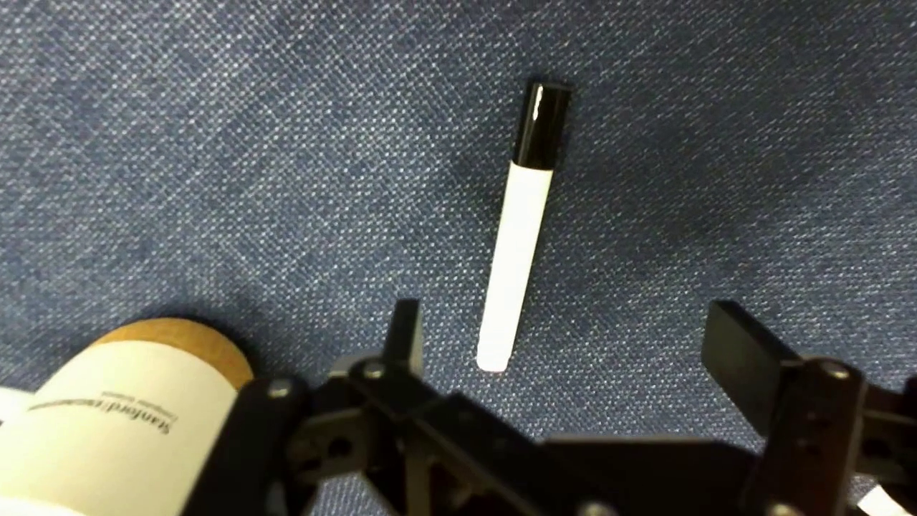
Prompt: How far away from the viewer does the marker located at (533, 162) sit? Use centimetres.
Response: 20.5cm

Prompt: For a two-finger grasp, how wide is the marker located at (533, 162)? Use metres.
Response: 0.016m

